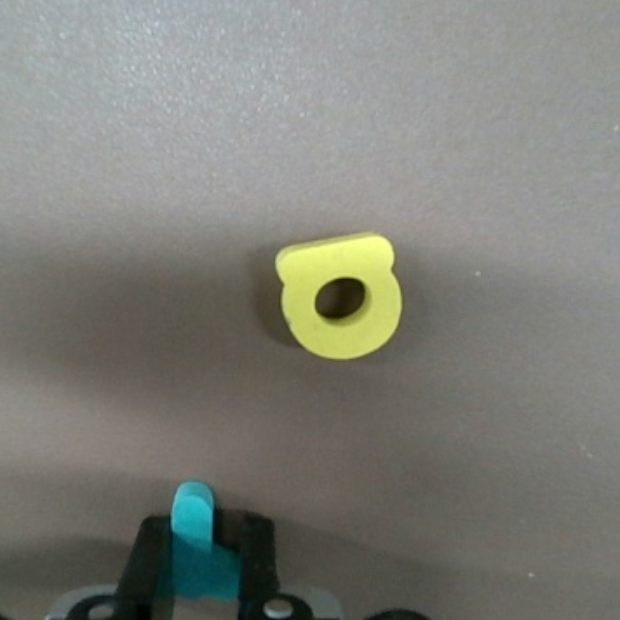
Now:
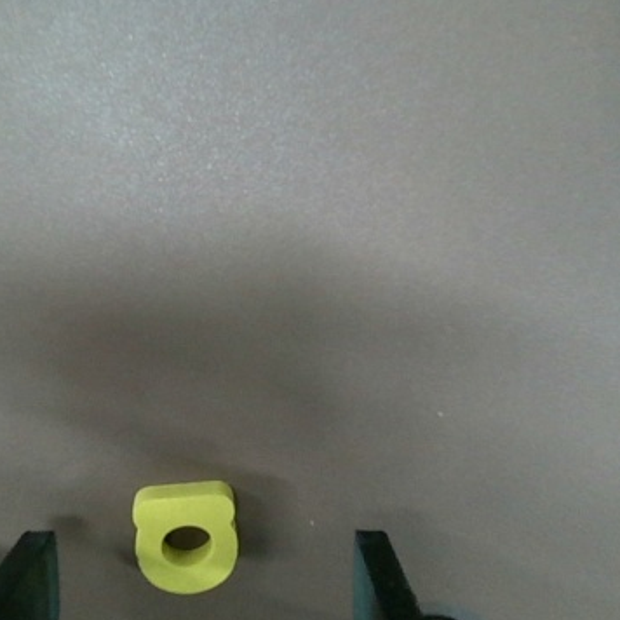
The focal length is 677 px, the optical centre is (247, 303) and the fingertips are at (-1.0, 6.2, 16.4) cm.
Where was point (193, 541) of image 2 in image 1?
[350, 304]
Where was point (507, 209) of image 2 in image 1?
out of view
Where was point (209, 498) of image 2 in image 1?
[363, 243]
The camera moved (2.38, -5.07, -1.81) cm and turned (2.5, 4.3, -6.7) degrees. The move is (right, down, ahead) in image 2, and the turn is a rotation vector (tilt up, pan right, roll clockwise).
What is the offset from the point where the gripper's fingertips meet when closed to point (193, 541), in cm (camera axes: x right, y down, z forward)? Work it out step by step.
Same point in image 1: (350, 304)
Lens distortion: small
Without the rotation = (350, 304) rotated by (-2.5, -4.3, 6.7) degrees = (296, 342)
Shift in y = 342 − 541 = -199 px
Pixels from centre = 342 − 303 = 39 px
Depth = (focal length × move down − pixels from centre × move ahead) ÷ shift = (677 × (-5.07) − 39 × (-1.81)) ÷ (-199) = (-3432.39 − (-70.59)) ÷ (-199) = -3361.8 ÷ (-199) = 16.9 cm
Right of the camera = (x − centre x) × depth ÷ focal length = (193 − 247) × 16.9 ÷ 677 = -1.3 cm
Down from the camera = (y − centre y) × depth ÷ focal length = (541 − 303) × 16.9 ÷ 677 = 5.9 cm
From the fingertips = (right, down, depth) − fingertips = (-1.3, 5.9, 16.9) − (-1.0, 6.2, 16.4) = (-0.3, -0.3, 0.5) cm
Between the fingers? yes
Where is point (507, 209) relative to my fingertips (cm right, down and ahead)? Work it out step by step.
Same point in image 1: out of view, so can't triangulate
Depth by eye ≈ 16.3 cm
Right of the camera = (x − centre x) × depth ÷ focal length = (507 − 247) × 16.3 ÷ 677 = 6.3 cm
Down from the camera = (y − centre y) × depth ÷ focal length = (209 − 303) × 16.3 ÷ 677 = -2.3 cm
From the fingertips = (right, down, depth) − fingertips = (6.3, -2.3, 16.3) − (-1.0, 6.2, 16.4) = (7.3, -8.5, -0.1) cm
Between the fingers? no
